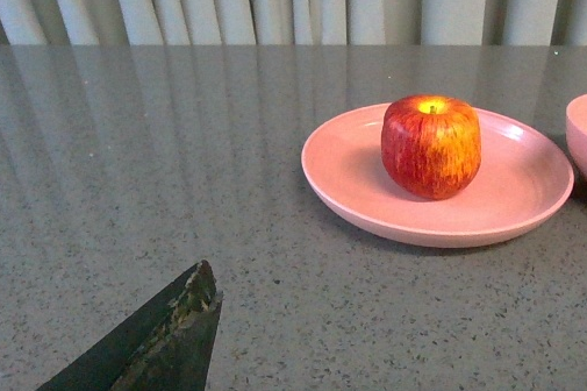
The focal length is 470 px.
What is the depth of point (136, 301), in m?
0.26
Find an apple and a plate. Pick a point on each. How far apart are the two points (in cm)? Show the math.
Apple: at (431, 139), depth ≈ 29.8 cm
Plate: at (524, 180), depth ≈ 35.4 cm
Difference in the image plane ≈ 8.5 cm
Depth difference = 35.4 - 29.8 = 5.6 cm
Distance = √(difference in the image plane² + depth difference²) = √(8.5² + 5.6²) = 10.2 cm
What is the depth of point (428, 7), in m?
0.72
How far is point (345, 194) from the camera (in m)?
0.34
